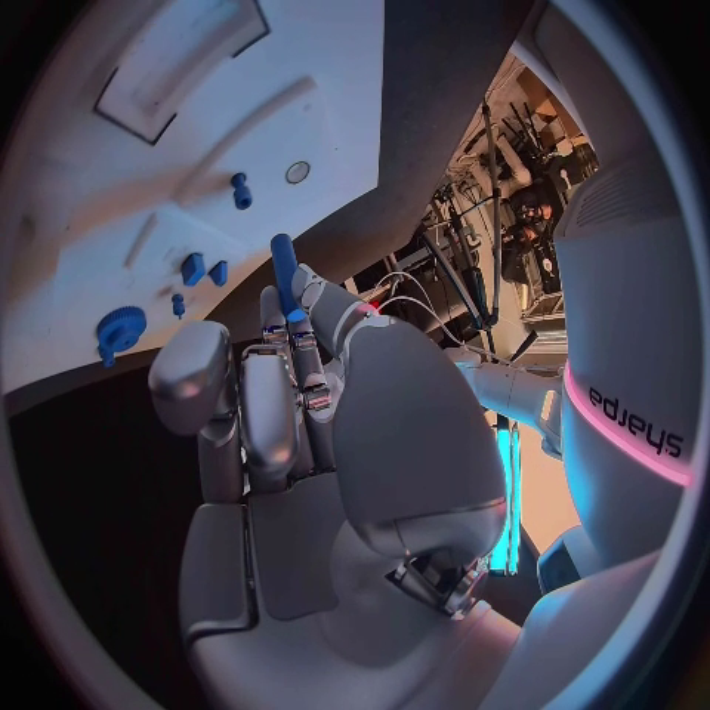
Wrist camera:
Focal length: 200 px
When you look at this picture and think about how far things are from the camera, which would you say is nearer, the spot at (224, 166) or the spot at (379, 154)? spot at (224, 166)
Work out how far the spot at (352, 181) is from the camera's viewpoint. Measure in centimeters. 20.1
Depth to the spot at (268, 191), please. Measure in centimeters. 14.6
How far from the spot at (352, 181) is the spot at (247, 241)? Measure in centimeters. 13.3
How far is the spot at (224, 166) from the spot at (333, 264)? Measure in centimeters. 36.6
